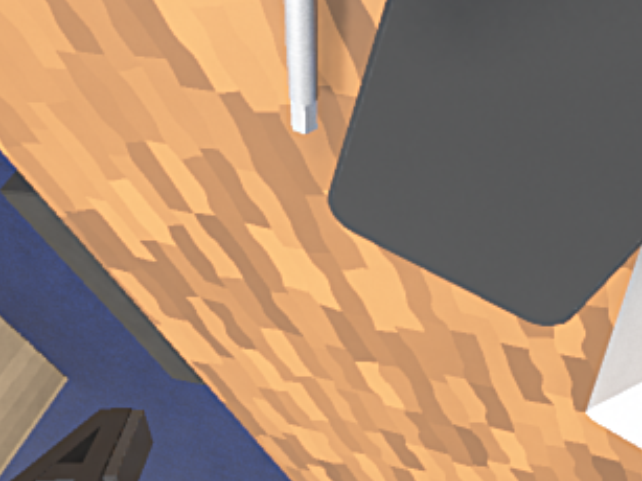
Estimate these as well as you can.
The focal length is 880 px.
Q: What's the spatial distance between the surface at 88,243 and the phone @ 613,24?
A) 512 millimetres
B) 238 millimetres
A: B)
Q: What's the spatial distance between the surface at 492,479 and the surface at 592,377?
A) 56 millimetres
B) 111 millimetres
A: B)
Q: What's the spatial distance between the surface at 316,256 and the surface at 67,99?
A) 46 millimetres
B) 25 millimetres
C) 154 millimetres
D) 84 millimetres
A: D)
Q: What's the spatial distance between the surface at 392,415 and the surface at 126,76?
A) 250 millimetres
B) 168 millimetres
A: B)
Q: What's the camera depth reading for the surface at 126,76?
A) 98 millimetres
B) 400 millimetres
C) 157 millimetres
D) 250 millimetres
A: D)
